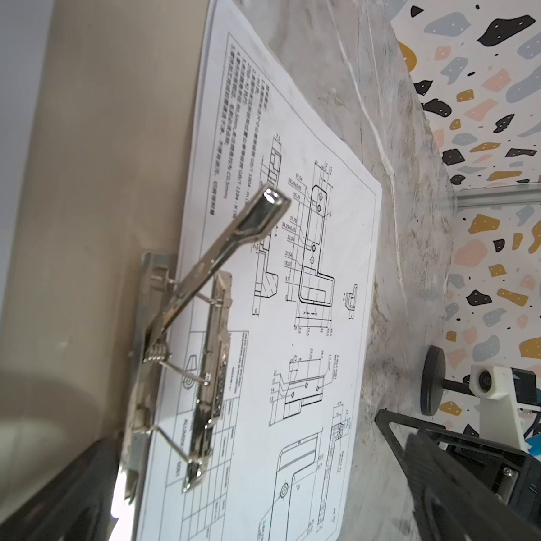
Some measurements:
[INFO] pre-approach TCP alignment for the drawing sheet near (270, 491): Right: 0.5 cm and down: 9.7 cm
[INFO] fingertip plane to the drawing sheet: 4.8 cm
